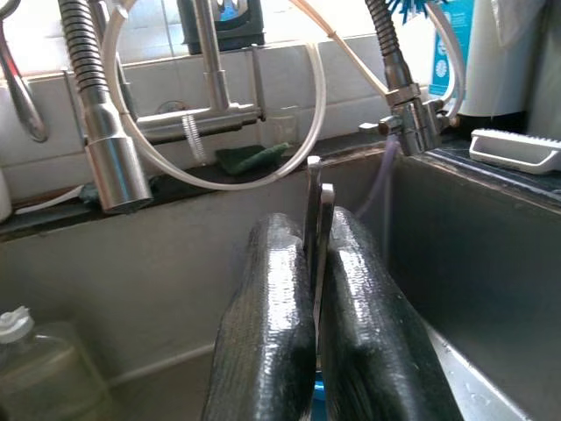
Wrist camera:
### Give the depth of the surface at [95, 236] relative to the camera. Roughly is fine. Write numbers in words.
thirty-five centimetres

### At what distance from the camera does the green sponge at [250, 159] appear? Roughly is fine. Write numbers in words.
thirty-eight centimetres

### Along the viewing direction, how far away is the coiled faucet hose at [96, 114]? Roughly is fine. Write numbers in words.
seventeen centimetres

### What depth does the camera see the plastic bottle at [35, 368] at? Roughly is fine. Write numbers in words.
thirty-one centimetres

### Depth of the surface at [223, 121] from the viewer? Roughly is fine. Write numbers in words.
thirty-eight centimetres

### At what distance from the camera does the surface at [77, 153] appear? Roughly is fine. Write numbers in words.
thirty-seven centimetres

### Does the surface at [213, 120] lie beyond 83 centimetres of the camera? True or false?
false

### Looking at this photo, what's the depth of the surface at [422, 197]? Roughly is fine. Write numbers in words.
forty centimetres

